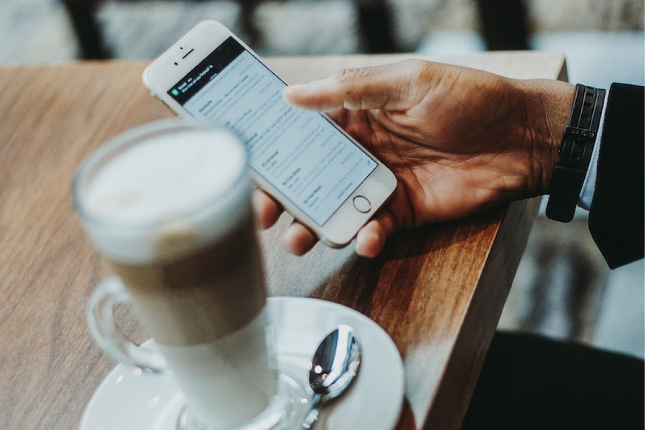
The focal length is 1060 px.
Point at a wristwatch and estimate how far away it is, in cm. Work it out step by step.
Location: (574, 153)
Edge pixels: (557, 220), (591, 86)
Size in pixels = √((591 - 557)² + (220 - 86)²) = 138 px
Real size ≈ 6.7 cm
Depth = focal length × real size / size in pixels = 1060 × 6.7 / 138 = 51.5 cm
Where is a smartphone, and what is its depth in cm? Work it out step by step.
Location: (272, 133)
Edge pixels: (173, 45), (371, 216)
Size in pixels = √((371 - 173)² + (216 - 45)²) = 262 px
Real size ≈ 12.1 cm
Depth = focal length × real size / size in pixels = 1060 × 12.1 / 262 = 49.0 cm
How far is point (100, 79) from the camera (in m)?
0.614
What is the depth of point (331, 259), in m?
0.477
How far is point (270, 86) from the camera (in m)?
0.503
